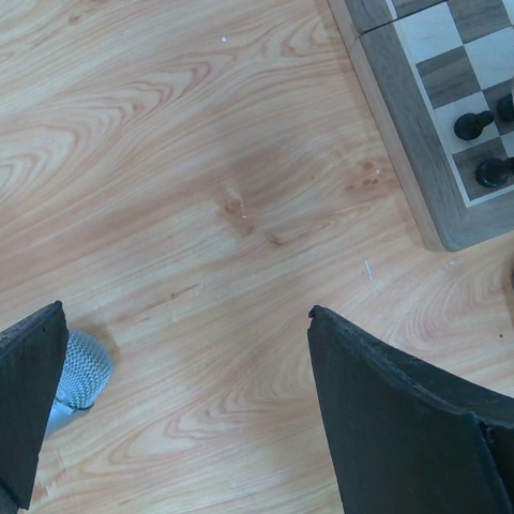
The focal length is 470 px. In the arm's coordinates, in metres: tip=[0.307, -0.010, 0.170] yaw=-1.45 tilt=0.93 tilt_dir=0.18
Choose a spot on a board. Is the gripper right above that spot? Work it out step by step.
Board: at (439, 53)
Going straight down, the gripper lands at: (206, 297)
Gap right in the picture ≈ 0.141 m
Gap up in the picture ≈ 0.150 m
Picture right, in the arm's axes = (cos(yaw), sin(yaw)) = (cos(-1.45), sin(-1.45)) = (0.121, -0.993)
Picture up, in the arm's axes = (-sin(yaw), cos(yaw)) = (0.993, 0.121)
Move = gap right × picture right + gap up × picture up = 0.141 × (0.121, -0.993) + 0.150 × (0.993, 0.121) = (0.166, -0.122) m
Target = tip + move = (0.307, -0.010) + (0.166, -0.122) = (0.473, -0.132) m
Distance to move = √(0.166² + (-0.122)²) = 0.206 m
Lined up (within 0.02 m)? 0.206 ≥ 0.02, so no
